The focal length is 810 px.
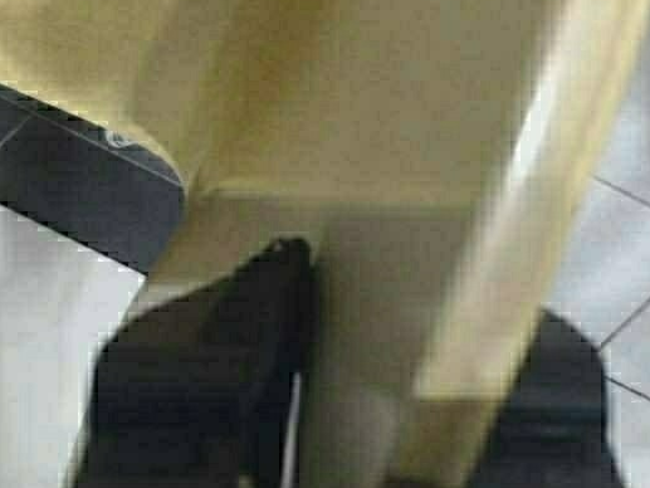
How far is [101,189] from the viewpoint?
40.58 inches

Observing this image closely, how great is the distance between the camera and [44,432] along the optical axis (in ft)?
2.654

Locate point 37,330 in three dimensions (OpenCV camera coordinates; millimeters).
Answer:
(-301, 90, 875)

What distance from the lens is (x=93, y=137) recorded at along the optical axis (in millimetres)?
1073

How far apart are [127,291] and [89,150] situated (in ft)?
0.728

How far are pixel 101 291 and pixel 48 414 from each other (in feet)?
0.532

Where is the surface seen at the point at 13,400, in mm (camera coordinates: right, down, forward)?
(-303, 152, 817)

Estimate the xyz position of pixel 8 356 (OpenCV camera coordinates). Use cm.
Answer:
(-31.9, 11.3, 84.4)

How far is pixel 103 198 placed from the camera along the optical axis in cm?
102.3

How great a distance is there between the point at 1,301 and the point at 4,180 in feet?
0.571

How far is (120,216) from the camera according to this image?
1014 millimetres

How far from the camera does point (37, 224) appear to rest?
96.0 cm

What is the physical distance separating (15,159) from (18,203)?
0.071 metres

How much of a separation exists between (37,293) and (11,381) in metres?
0.111

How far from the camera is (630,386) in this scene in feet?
3.556

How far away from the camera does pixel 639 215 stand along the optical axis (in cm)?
91.8

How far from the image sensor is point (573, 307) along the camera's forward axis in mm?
1032
